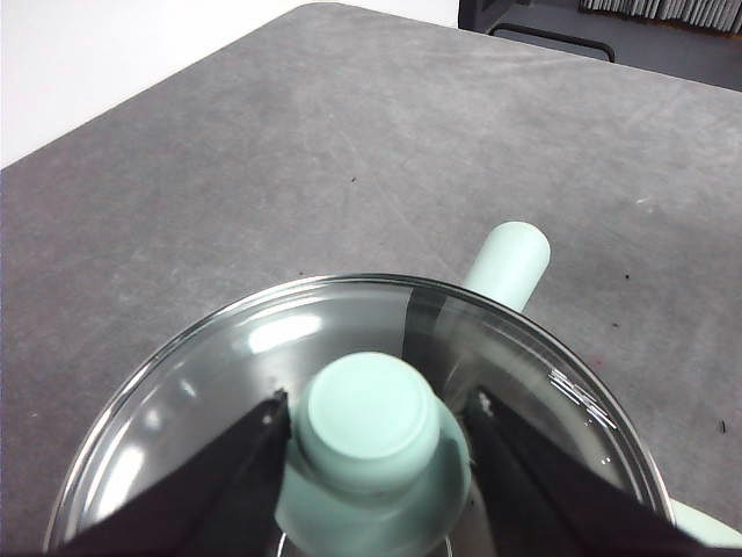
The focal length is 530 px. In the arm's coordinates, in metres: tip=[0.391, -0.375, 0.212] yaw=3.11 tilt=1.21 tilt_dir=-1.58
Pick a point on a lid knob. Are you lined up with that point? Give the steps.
Lid knob: at (369, 409)
Going straight down, the gripper lands at: (384, 405)
Offset right in the picture ~ -0.003 m
Offset up in the picture ~ -0.008 m
Picture right, in the arm's axes = (cos(yaw), sin(yaw)) = (cos(3.11), sin(3.11)) = (-1.000, 0.032)
Picture up, in the arm's axes = (-sin(yaw), cos(yaw)) = (-0.032, -1.000)
Move = offset right * picture right + offset up * picture up = -0.003 * (-1.000, 0.032) + (-0.008) * (-0.032, -1.000) = (0.003, 0.008) m
Goal = tip + move = (0.391, -0.375) + (0.003, 0.008) = (0.394, -0.367) m
Distance to move = sqrt(0.003**2 + 0.008**2) = 0.009 m
Lined up (within 0.02 m)? 0.009 < 0.02, so yes
